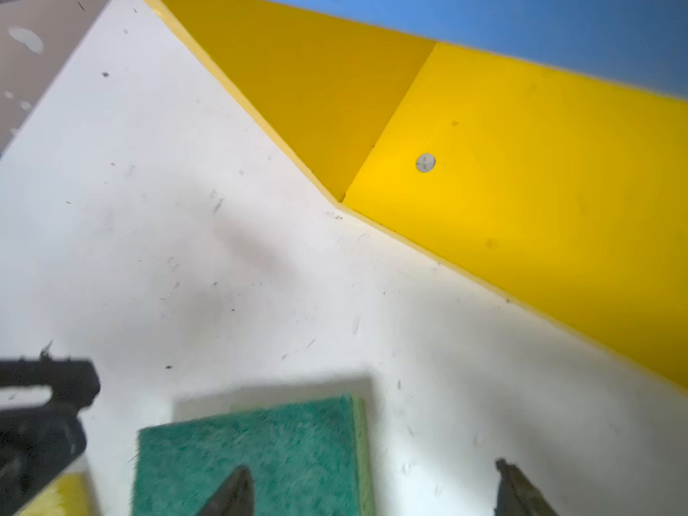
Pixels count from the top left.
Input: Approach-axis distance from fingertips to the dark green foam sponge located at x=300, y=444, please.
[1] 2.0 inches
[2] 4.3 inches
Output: 1
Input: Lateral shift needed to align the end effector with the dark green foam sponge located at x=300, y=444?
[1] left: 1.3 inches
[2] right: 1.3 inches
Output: 1
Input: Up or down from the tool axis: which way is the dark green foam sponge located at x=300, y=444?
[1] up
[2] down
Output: 2
